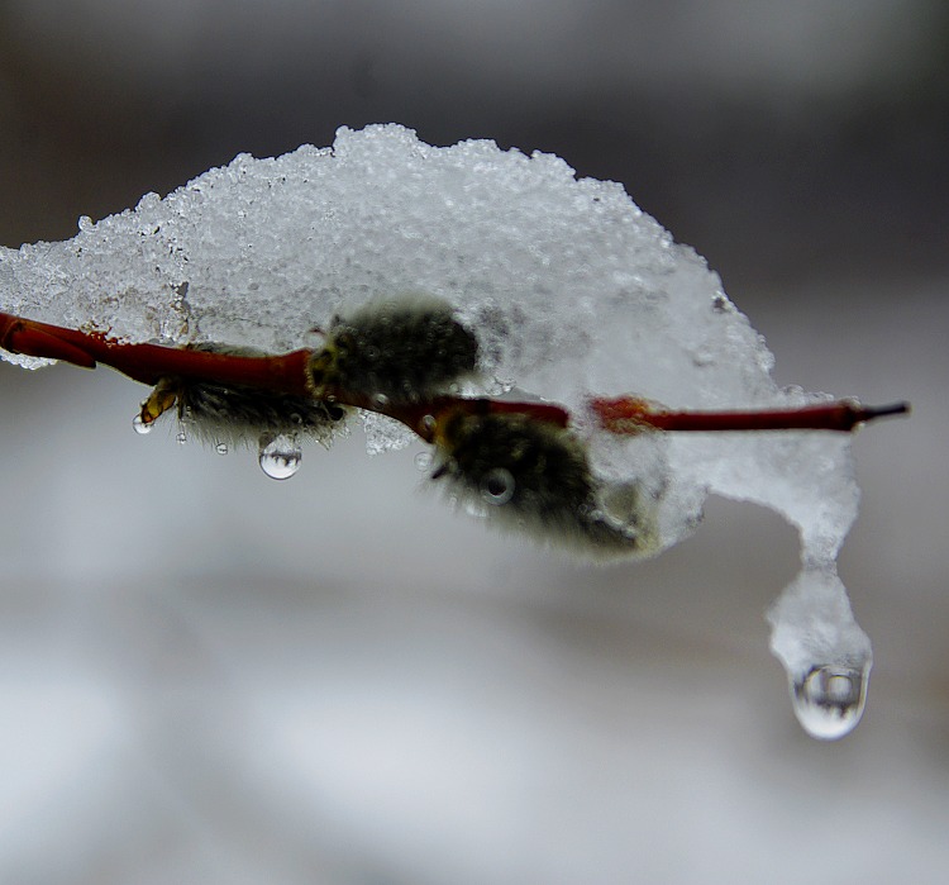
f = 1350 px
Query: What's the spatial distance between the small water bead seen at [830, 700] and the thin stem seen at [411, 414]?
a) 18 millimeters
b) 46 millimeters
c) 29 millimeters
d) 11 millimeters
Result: c
